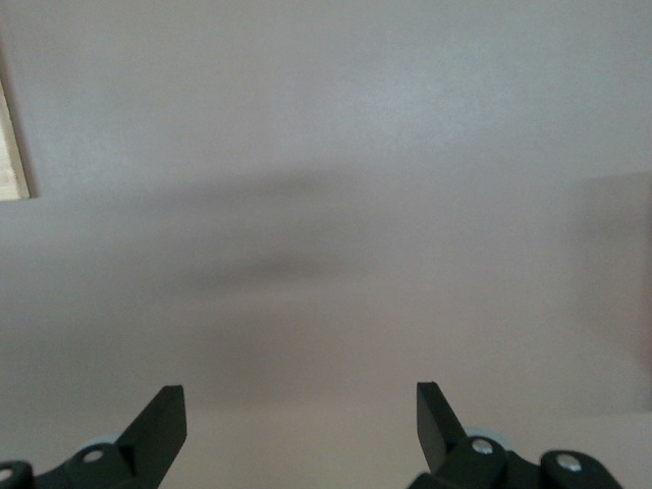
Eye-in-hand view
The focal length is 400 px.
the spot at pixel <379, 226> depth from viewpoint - 50 centimeters
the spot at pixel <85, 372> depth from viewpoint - 57 centimeters
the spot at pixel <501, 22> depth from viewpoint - 43 centimeters
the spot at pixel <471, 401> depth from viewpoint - 55 centimeters
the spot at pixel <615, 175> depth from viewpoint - 47 centimeters
